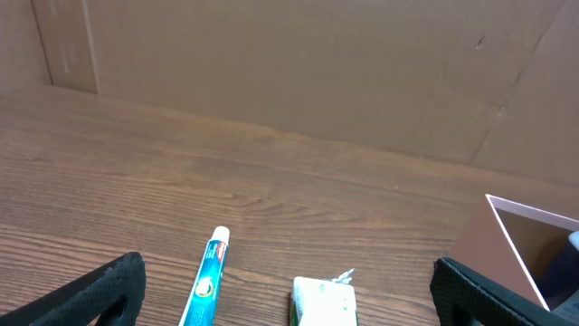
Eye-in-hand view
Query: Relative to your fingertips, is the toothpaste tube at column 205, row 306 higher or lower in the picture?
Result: lower
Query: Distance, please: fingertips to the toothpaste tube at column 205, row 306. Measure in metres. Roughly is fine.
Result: 0.18 metres
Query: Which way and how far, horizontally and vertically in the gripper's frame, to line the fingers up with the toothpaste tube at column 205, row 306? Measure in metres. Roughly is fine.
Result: 0.07 metres to the left and 0.14 metres down
